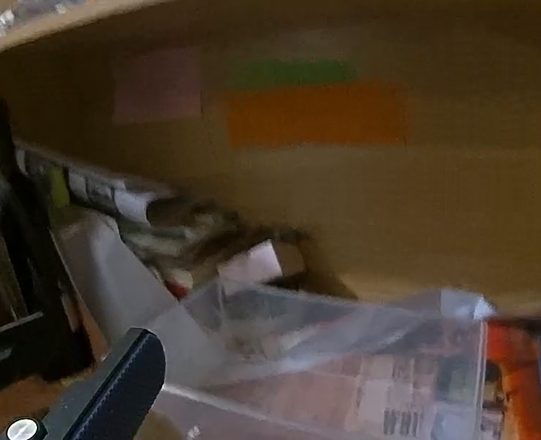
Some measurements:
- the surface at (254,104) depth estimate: 0.49 meters
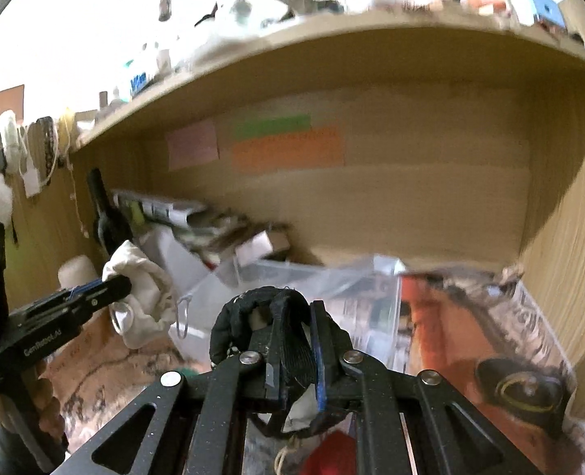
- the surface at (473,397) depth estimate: 0.17 meters
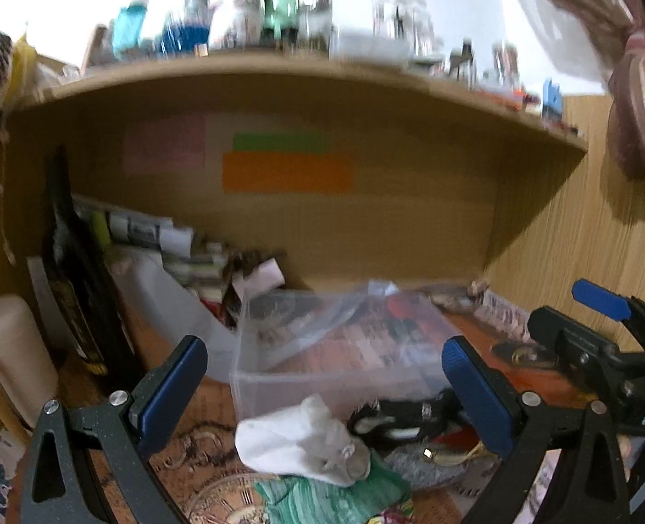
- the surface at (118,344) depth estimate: 0.24 meters
